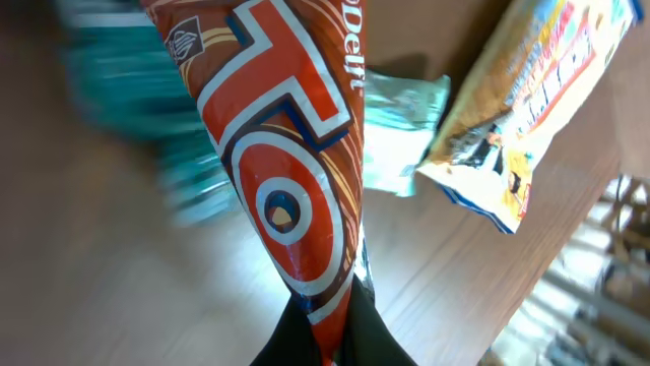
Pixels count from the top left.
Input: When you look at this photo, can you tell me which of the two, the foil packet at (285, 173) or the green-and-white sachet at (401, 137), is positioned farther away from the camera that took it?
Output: The green-and-white sachet.
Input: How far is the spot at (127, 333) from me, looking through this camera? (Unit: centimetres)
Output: Around 17.9 cm.
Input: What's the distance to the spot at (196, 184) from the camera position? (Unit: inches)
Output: Around 6.7 in.
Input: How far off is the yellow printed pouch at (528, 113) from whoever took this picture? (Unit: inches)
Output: Around 8.9 in.
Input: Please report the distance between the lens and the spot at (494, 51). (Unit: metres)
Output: Around 0.223 m.
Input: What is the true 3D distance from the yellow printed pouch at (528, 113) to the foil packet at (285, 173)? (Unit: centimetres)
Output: Around 22.4 cm.
